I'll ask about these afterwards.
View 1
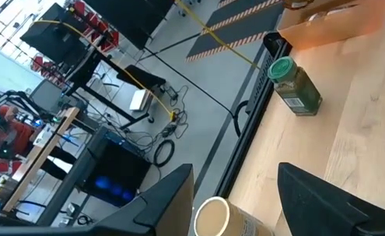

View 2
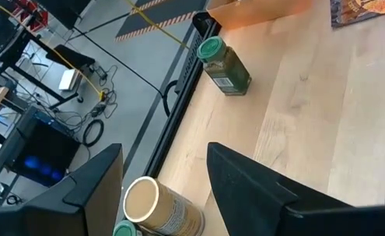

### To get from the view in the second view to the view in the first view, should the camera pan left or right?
left

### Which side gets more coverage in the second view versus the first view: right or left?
right

